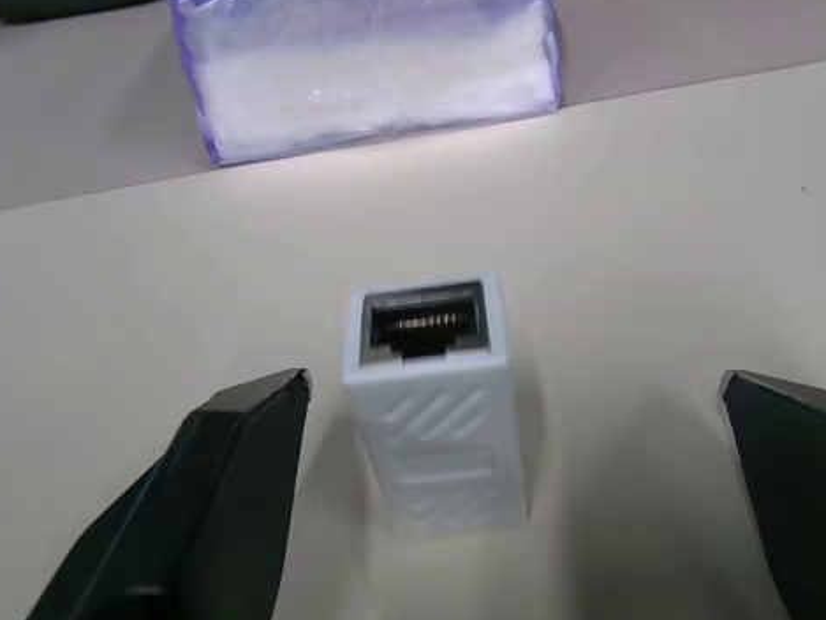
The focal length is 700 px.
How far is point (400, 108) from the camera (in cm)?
16.1
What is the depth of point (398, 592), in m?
0.092
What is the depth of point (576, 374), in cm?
11.3
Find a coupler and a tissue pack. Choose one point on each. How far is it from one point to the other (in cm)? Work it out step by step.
Coupler: at (434, 400), depth: about 8.4 cm
Tissue pack: at (367, 39), depth: about 15.2 cm
Offset across the image: about 7.7 cm
Depth offset = 15.2 - 8.4 = 6.8 cm
Straight-line distance = sqrt(offset across the image^2 + depth offset^2) = sqrt(7.7^2 + 6.8^2) = 10.3 cm
